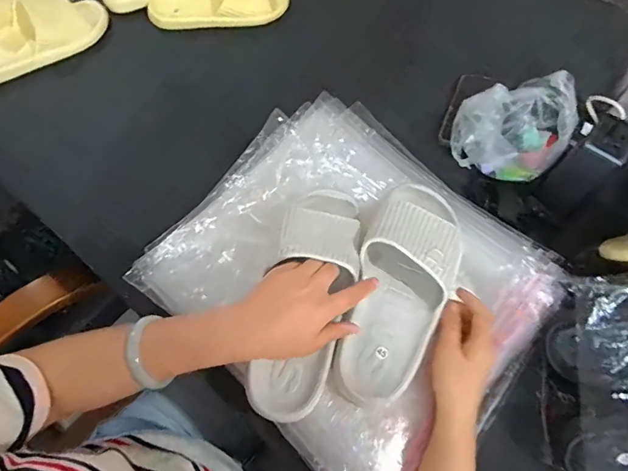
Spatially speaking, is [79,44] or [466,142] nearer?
[466,142]

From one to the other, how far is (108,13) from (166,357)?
0.685 m

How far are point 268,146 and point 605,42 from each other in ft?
2.285

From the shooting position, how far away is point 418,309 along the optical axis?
0.470m

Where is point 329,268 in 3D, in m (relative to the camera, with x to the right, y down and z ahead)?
(0.016, 0.035, 0.437)

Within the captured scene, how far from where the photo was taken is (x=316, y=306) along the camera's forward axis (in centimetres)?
39.9

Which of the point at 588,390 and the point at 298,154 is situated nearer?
the point at 588,390

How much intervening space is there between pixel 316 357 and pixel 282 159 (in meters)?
0.245

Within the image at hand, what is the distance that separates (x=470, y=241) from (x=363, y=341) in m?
0.188

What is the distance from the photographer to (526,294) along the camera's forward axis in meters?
0.487

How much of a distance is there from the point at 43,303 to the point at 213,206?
1.207ft

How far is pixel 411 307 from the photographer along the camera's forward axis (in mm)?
471

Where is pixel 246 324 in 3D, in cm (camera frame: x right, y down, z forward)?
(-6.3, 8.2, 38.3)

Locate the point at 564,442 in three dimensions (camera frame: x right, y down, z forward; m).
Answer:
(0.254, 0.210, 0.418)

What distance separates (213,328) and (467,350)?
25.6 centimetres

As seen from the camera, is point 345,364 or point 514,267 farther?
point 514,267

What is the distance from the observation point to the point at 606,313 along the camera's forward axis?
40.2cm

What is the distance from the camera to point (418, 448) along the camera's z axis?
423 millimetres

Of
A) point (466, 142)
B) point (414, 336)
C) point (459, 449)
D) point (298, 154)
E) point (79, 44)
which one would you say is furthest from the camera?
point (79, 44)

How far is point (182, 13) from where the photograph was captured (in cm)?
75.6

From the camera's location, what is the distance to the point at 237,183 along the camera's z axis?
535 mm

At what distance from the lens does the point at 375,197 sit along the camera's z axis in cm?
53.8

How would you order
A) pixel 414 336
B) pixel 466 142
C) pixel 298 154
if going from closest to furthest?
pixel 414 336, pixel 298 154, pixel 466 142
